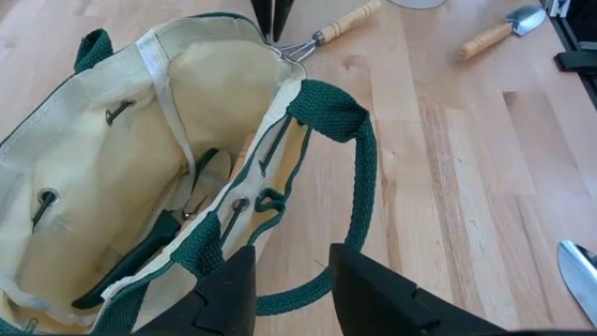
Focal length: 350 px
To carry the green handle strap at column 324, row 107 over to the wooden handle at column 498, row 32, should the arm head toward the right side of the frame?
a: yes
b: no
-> a
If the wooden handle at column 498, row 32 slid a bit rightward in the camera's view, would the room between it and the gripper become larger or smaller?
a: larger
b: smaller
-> a
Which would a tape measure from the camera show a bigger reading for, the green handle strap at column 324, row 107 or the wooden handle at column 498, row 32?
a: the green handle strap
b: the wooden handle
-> b
